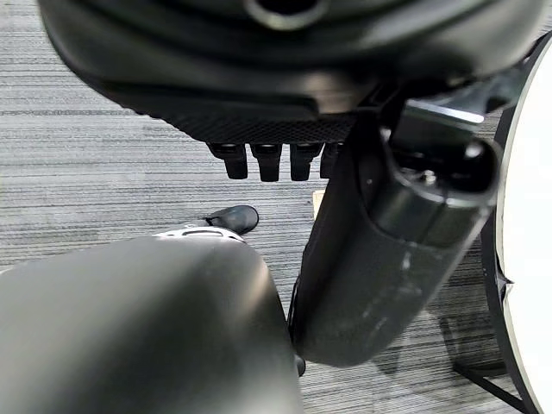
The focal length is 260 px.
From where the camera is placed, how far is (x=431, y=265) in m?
0.048

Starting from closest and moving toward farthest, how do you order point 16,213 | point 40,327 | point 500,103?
1. point 500,103
2. point 40,327
3. point 16,213

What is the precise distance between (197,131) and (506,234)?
1.195 feet

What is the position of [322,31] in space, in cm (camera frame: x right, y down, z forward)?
(0.5, -2.9, 4.1)

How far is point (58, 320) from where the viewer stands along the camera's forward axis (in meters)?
0.068

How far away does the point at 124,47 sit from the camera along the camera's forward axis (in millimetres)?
43

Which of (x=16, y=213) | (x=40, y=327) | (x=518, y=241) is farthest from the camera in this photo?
(x=16, y=213)

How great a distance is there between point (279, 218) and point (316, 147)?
0.514m

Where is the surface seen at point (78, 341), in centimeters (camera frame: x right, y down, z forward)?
(-5.2, 3.0, 6.3)

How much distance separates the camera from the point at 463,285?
28.23 inches

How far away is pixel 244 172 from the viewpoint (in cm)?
15.3

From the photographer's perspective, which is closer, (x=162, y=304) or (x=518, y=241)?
(x=162, y=304)

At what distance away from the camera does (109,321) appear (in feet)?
0.228

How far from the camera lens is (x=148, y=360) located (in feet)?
0.204

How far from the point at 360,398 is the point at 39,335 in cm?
76.6

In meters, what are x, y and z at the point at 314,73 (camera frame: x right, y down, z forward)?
(0.004, -0.026, 0.047)

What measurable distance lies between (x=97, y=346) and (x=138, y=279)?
0.95 inches

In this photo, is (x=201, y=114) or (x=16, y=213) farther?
(x=16, y=213)

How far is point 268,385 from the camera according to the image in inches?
2.55

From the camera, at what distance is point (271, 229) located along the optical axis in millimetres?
619

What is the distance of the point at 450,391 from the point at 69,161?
108.7cm

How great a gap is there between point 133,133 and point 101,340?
0.635 m

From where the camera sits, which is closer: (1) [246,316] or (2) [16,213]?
(1) [246,316]
